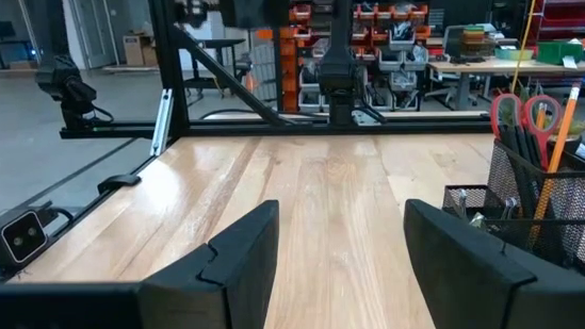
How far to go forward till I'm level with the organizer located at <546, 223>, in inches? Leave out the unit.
7.3
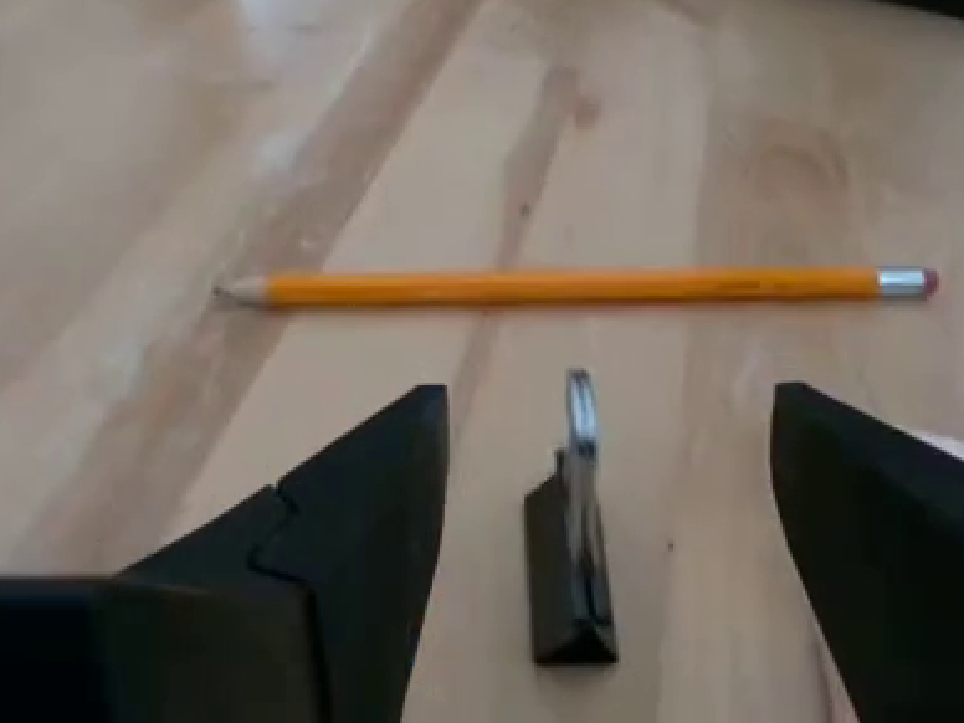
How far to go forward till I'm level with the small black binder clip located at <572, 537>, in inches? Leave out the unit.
0.9
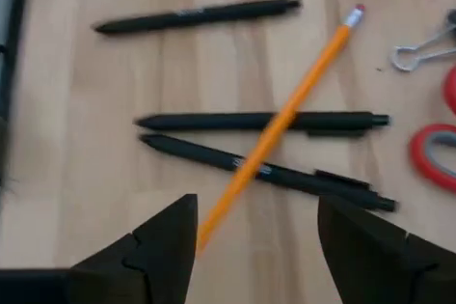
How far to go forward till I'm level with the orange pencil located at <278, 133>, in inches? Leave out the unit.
2.5
